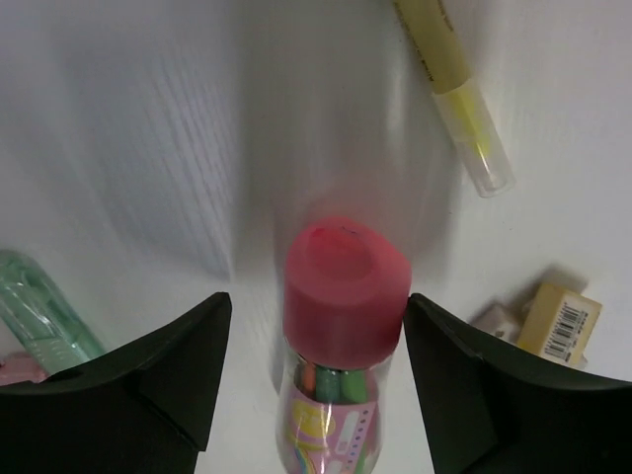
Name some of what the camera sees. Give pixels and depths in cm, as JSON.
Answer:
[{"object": "pink-capped tube", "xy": [345, 285], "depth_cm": 11.7}]

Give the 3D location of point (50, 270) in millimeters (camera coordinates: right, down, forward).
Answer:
(-109, 11, 154)

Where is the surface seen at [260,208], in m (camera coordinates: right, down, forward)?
(-0.022, -0.012, 0.137)

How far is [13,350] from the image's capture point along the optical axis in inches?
7.25

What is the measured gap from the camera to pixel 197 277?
0.16 metres

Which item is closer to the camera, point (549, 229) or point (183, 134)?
point (183, 134)

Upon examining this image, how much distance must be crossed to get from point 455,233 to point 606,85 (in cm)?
6.3

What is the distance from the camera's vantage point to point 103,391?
0.198 ft

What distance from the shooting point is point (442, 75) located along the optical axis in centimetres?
10.6

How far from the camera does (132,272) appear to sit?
0.15 m

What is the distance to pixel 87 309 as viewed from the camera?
167mm

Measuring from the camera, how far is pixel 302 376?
0.13 meters

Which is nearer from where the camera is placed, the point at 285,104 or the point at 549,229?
the point at 285,104

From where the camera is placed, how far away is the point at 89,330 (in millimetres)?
175

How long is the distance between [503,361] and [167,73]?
0.11 metres

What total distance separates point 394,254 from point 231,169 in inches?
2.42

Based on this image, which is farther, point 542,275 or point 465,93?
point 542,275

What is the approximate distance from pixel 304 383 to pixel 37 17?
0.13 meters
